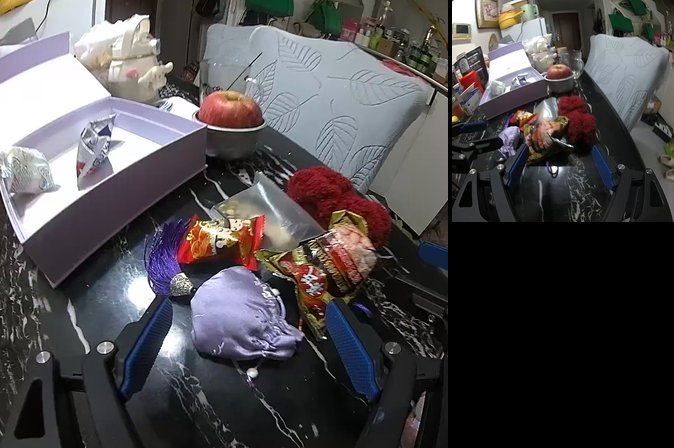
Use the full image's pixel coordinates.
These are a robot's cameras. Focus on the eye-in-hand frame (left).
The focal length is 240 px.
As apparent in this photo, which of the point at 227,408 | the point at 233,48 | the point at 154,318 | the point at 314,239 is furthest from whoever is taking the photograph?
the point at 233,48

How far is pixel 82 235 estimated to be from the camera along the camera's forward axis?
176 mm

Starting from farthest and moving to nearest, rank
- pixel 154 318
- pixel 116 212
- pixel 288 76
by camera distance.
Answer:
pixel 288 76 → pixel 116 212 → pixel 154 318

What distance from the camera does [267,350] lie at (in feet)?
0.425

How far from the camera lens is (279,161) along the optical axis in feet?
1.056

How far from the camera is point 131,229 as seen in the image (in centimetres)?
21.7

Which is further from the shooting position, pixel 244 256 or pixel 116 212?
pixel 116 212

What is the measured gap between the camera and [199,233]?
0.602 feet

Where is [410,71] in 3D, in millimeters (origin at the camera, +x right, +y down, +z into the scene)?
(1031, -905, 828)

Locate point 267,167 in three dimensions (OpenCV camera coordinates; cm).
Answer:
(5.7, -7.7, 30.9)

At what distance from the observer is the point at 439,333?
0.493 ft

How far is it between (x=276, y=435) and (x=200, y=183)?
0.255 meters

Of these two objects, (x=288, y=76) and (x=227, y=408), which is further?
(x=288, y=76)

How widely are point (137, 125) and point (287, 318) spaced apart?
331 millimetres

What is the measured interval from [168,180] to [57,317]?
173mm

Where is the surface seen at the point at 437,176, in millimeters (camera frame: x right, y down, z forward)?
(1270, -311, 984)

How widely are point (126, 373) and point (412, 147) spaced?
1.629 metres

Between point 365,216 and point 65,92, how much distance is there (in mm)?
465

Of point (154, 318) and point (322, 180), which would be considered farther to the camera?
point (322, 180)

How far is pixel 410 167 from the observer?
1.122 meters

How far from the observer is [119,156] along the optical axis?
11.70 inches

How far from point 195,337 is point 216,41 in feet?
3.473

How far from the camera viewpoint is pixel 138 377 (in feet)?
0.229
